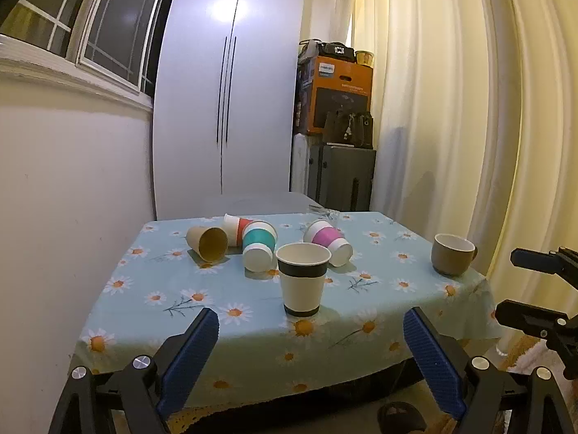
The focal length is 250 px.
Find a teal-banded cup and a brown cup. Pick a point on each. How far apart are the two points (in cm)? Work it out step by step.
Teal-banded cup: at (260, 235), depth ≈ 46.7 cm
Brown cup: at (453, 254), depth ≈ 46.1 cm
Offset across the image ≈ 38.7 cm
Depth offset = 46.7 − 46.1 = 0.6 cm
Total distance = √(offset across the image² + depth offset²) = √(38.7² + 0.6²) = 38.7 cm
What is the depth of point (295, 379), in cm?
36.0
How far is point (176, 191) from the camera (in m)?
1.560
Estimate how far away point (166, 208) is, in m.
1.575
